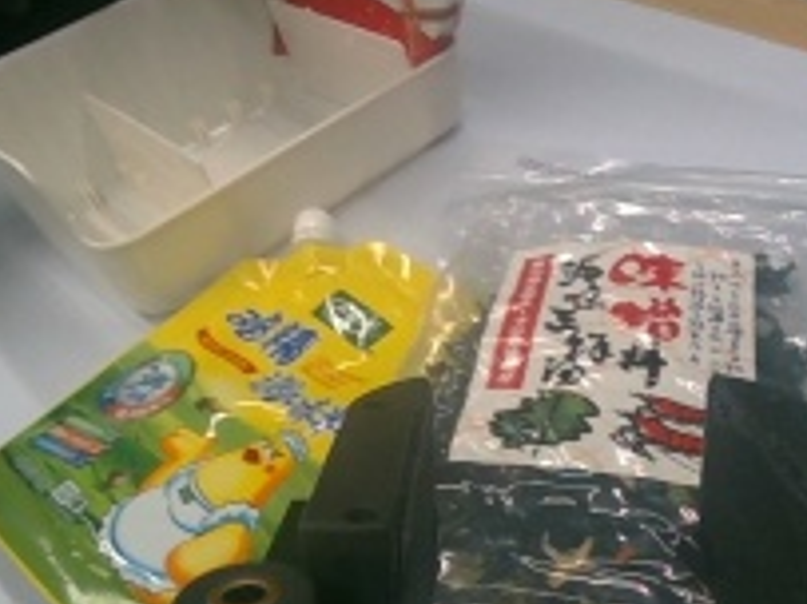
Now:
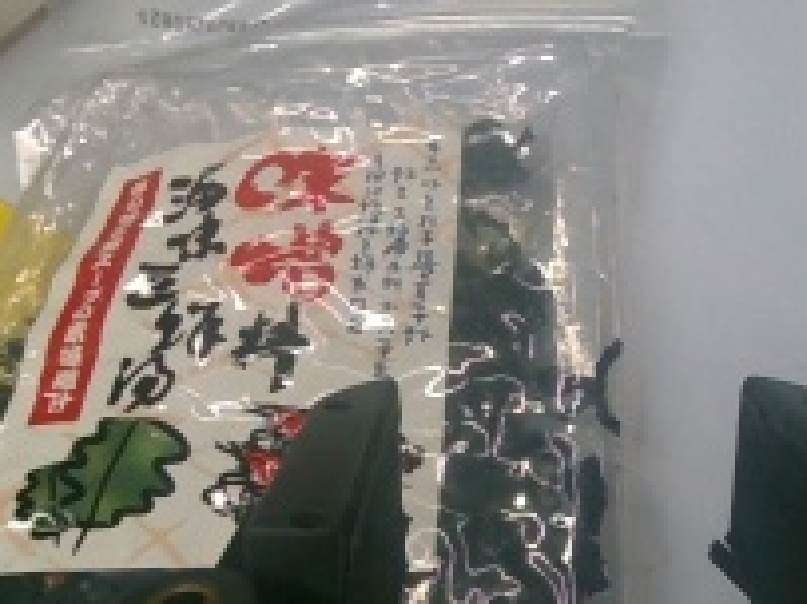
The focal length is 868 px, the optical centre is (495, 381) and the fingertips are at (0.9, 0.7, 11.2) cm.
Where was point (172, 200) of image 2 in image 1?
[564, 273]
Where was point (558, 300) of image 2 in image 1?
out of view
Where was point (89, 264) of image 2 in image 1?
[514, 303]
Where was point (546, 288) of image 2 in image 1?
out of view
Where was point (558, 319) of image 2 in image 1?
out of view
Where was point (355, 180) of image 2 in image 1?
[686, 276]
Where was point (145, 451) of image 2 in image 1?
[571, 408]
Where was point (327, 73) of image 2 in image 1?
[657, 211]
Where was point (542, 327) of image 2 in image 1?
out of view
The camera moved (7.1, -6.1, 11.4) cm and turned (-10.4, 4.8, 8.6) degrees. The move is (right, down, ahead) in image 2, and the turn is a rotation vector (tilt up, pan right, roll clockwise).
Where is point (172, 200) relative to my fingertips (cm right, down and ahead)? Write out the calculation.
Same point in image 1: (564, 273)
Lens distortion: small
With the camera's turn undone = (564, 273) rotated by (10.4, -4.8, -8.6) degrees = (463, 104)
Shift in x = 463 - 172 = 291 px
Pixels from centre = 463 - 495 = -32 px
Depth = (focal length · move right - pixels from centre · move ahead) / shift = (868 · 7.1 - (-32) · 11.4) / 291 = (6162.8 - (-364.8)) / 291 = 6527.6 / 291 = 22.4 cm
Right of the camera = (x - centre x) · depth / focal length = (172 - 495) · 22.4 / 868 = -8.3 cm
Down from the camera = (y - centre y) · depth / focal length = (200 - 381) · 22.4 / 868 = -4.7 cm
From the fingertips = (right, down, depth) - fingertips = (-8.3, -4.7, 22.4) - (0.9, 0.7, 11.2) = (-9.2, -5.4, 11.2) cm
Between the fingers? no
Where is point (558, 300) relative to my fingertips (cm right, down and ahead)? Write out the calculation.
Same point in image 1: out of view, so can't triangulate
Estimated depth ≈ 19.6 cm
Right of the camera = (x - centre x) · depth / focal length = (558 - 495) · 19.6 / 868 = 1.4 cm
Down from the camera = (y - centre y) · depth / focal length = (300 - 381) · 19.6 / 868 = -1.8 cm
From the fingertips = (right, down, depth) - fingertips = (1.4, -1.8, 19.6) - (0.9, 0.7, 11.2) = (0.5, -2.5, 8.4) cm
Between the fingers? no
